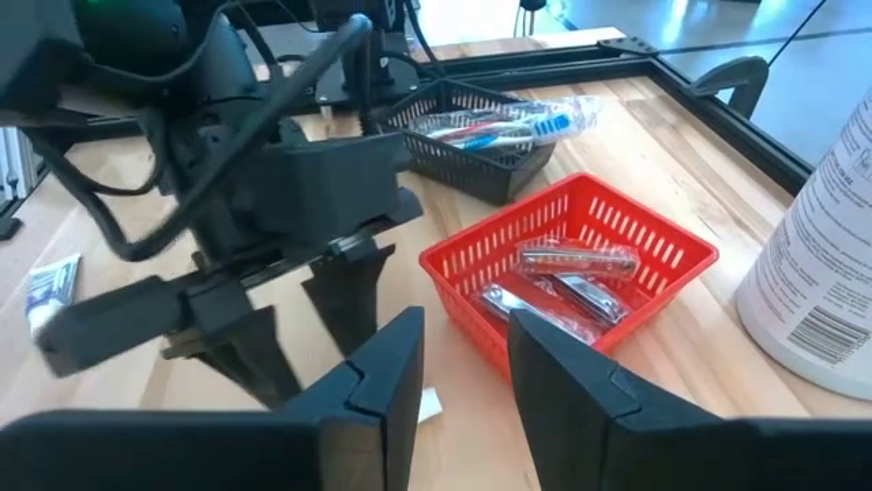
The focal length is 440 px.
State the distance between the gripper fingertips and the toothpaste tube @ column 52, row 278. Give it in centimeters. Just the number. 38.6
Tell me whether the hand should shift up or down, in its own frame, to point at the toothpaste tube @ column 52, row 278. down
